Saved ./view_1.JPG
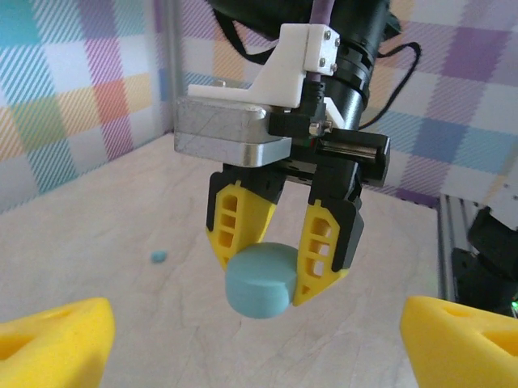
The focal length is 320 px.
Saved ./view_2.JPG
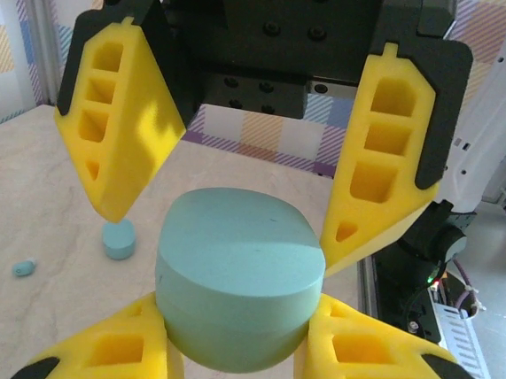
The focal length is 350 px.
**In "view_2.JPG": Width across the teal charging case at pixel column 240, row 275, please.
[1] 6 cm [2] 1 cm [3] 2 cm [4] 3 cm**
4

